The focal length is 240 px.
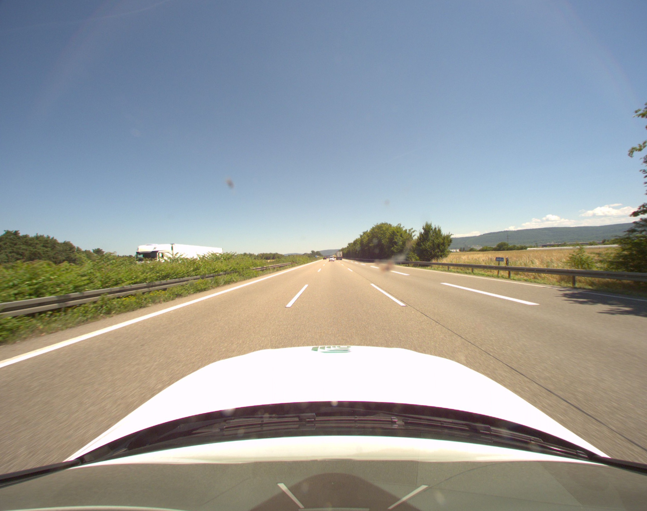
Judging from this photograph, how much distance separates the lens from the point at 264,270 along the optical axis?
23.9 m

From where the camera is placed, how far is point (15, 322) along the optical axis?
471 centimetres

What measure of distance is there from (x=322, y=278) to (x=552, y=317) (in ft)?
42.8

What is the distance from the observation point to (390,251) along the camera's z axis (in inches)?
1915

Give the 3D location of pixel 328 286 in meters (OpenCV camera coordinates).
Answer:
(0.04, 1.64, 12.46)

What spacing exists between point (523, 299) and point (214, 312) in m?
9.77

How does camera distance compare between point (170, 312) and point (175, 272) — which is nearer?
point (170, 312)

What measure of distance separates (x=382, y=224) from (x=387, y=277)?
45.8 m

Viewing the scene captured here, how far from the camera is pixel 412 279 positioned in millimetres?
15270

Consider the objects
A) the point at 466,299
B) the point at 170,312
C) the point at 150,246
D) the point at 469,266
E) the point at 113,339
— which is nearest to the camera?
the point at 113,339

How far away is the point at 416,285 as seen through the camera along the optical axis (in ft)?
40.9

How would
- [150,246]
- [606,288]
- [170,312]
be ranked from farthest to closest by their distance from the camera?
[150,246] > [606,288] > [170,312]

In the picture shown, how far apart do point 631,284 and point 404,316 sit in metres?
12.9

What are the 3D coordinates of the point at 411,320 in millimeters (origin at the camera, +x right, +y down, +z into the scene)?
(1975, 1551, 5687)

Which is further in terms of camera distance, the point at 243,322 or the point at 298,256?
the point at 298,256

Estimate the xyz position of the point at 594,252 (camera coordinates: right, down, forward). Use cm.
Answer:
(1275, -5, 1157)

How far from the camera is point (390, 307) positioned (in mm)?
7149

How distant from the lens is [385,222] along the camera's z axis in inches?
2389

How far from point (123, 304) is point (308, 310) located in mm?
5586

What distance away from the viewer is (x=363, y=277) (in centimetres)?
1809

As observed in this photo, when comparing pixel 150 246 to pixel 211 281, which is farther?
pixel 150 246

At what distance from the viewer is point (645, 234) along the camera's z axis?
10.2m

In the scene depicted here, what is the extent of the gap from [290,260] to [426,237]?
816 inches
